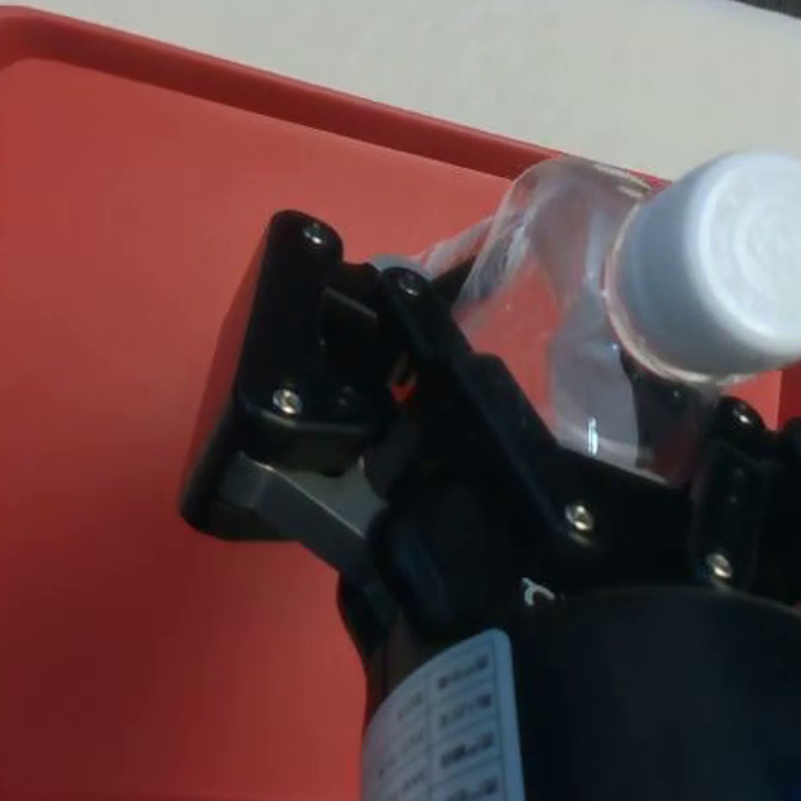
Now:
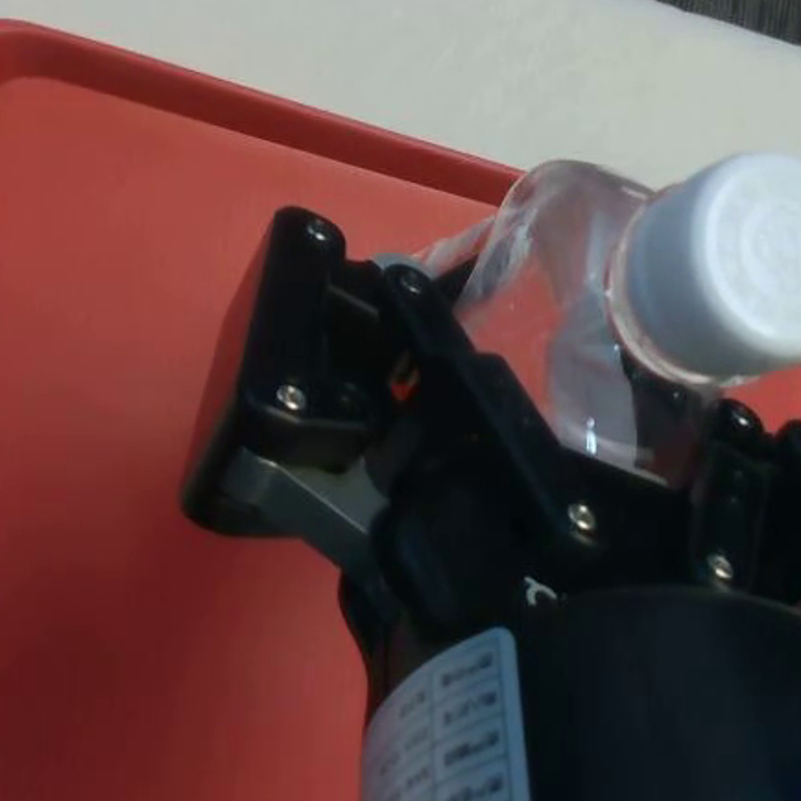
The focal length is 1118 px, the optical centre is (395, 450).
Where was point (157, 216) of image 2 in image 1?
[160, 193]
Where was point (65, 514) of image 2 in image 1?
[80, 481]
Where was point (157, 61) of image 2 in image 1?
[156, 42]
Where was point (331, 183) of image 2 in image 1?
[327, 156]
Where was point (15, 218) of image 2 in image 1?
[24, 198]
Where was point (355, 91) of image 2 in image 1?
[348, 65]
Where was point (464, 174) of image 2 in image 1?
[456, 143]
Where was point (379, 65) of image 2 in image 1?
[371, 40]
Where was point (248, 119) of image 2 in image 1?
[245, 95]
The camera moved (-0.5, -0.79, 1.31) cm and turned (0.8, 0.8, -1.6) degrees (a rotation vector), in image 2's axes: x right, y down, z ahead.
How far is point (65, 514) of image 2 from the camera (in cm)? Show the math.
Match in image 1: (80, 481)
Lens distortion: small
With the camera's turn undone = (80, 481) rotated by (-0.8, -0.8, 1.6) degrees = (62, 488)
Shift in y = 488 - 514 = -26 px
Pixels from centre = 488 - 450 = 38 px
Depth = (focal length * move down - pixels from centre * move ahead) / shift = (1118 * (-0.79) - 38 * 1.31) / (-26) = (-883.22 - 49.78) / (-26) = -933 / (-26) = 35.9 cm
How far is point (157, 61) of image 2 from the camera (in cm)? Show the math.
Match in image 1: (156, 42)
Lens distortion: small
With the camera's turn undone = (156, 42) rotated by (-0.8, -0.8, 1.6) degrees = (152, 52)
Shift in y = 52 - 61 = -9 px, too small to triangulate
Depth ≈ 36.3 cm
